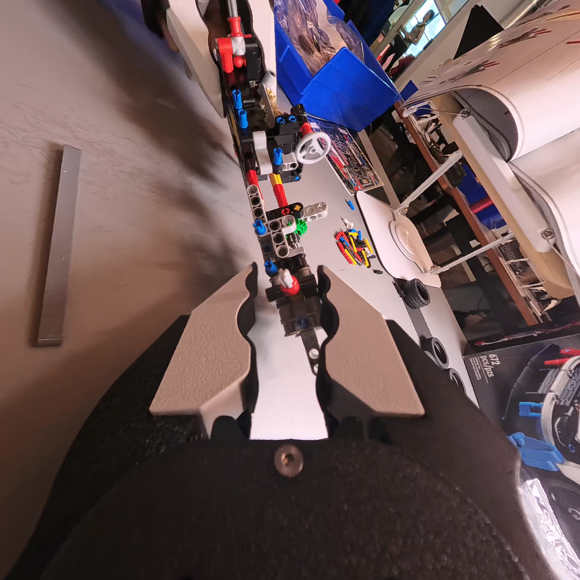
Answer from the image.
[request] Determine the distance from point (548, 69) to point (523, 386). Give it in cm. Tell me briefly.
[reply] I get 38cm.
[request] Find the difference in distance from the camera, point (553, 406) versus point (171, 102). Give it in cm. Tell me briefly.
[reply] About 9cm.
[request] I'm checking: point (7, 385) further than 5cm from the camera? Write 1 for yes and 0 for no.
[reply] 1
